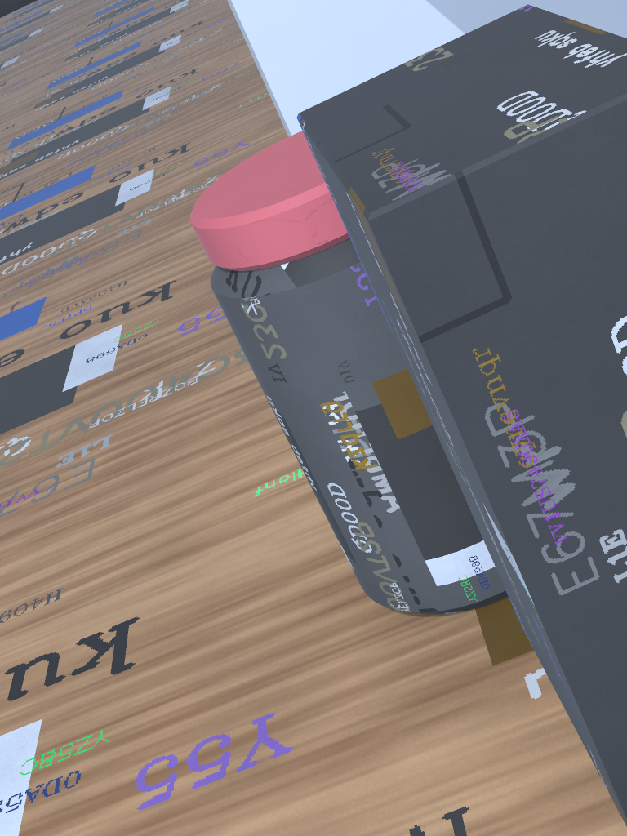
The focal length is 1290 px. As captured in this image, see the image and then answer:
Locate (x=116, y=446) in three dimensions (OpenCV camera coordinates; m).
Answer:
(-0.087, 0.013, 0.570)

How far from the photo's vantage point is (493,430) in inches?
8.57

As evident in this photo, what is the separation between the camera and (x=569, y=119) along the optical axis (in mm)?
199

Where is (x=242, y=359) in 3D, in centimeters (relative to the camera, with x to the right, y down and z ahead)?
(-3.3, -2.7, 59.6)

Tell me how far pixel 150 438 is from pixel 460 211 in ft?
1.23

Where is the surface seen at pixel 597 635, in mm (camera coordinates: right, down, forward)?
(52, 40, 237)

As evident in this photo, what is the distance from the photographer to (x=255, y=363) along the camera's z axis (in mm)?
340

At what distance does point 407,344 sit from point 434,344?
44mm

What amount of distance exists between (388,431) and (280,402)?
0.03 meters

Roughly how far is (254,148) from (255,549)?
563 millimetres

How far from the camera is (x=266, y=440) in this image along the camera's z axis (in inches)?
20.13

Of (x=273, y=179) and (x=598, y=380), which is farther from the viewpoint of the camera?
(x=273, y=179)

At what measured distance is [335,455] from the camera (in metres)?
0.34

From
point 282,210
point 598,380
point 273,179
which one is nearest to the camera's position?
point 598,380

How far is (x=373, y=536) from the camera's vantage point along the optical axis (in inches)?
13.80

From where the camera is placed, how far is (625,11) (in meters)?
0.56

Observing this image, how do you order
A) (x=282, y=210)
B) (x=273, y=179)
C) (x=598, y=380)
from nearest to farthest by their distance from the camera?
(x=598, y=380) → (x=282, y=210) → (x=273, y=179)

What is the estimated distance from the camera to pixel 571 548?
0.23m

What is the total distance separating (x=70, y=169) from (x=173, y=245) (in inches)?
16.00

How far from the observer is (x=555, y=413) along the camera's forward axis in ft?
0.71

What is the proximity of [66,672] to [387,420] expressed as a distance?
0.16 meters

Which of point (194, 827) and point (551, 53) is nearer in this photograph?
point (551, 53)

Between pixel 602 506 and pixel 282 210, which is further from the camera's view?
pixel 282 210
